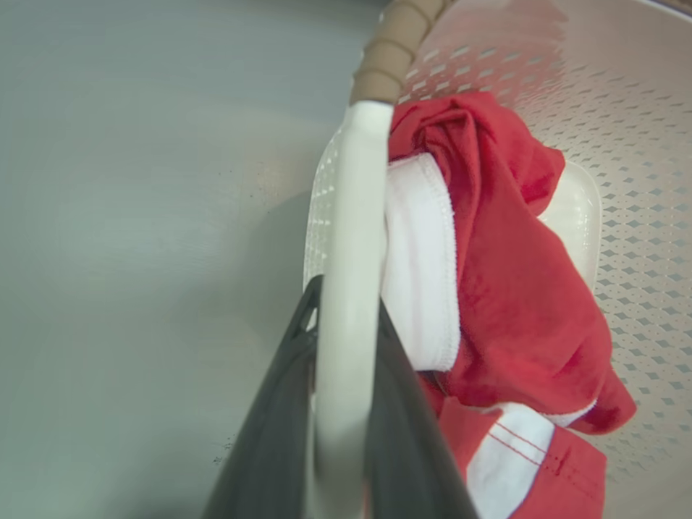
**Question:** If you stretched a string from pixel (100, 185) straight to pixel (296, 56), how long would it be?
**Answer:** ~14.0cm

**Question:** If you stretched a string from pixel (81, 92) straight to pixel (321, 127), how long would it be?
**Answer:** ~13.5cm

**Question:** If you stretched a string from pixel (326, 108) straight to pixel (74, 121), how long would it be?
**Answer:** ~14.3cm

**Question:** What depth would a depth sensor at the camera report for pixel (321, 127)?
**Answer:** ~23.0cm

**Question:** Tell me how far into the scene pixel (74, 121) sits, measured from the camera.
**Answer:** ~18.4cm

